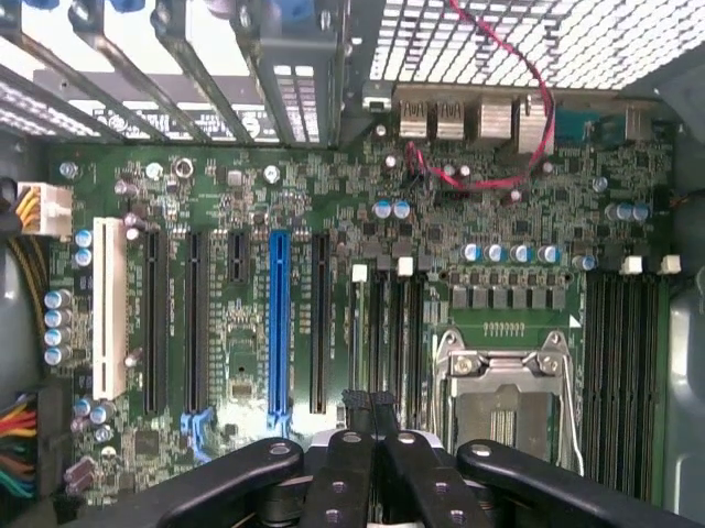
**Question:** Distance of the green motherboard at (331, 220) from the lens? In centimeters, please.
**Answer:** 22.1 centimeters

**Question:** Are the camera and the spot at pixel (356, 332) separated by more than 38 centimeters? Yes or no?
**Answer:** No

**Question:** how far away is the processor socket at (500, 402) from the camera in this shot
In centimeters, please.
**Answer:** 22.4 centimeters

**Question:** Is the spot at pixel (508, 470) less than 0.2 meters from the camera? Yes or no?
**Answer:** Yes

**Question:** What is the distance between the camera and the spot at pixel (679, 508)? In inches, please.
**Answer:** 8.9 inches

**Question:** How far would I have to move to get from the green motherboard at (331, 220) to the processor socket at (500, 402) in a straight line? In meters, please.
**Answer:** 0.129 meters

